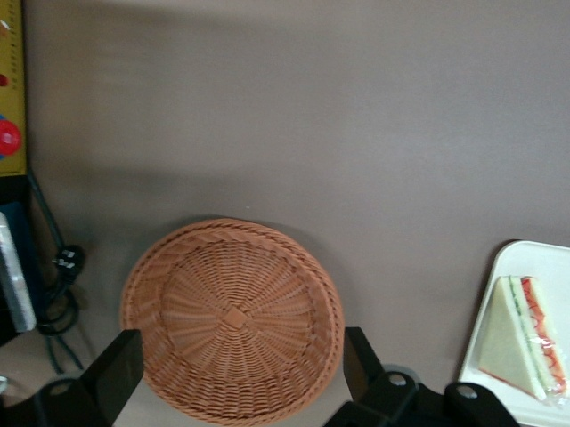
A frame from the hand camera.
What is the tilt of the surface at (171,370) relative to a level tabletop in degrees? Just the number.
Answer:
53
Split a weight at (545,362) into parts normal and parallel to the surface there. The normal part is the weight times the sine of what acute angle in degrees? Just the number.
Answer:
50
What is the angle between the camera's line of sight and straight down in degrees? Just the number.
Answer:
11
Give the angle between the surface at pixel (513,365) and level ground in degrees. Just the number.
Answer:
87
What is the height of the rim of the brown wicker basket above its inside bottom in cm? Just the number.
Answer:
4.4
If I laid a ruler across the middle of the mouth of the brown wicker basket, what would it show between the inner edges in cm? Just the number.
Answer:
27.0
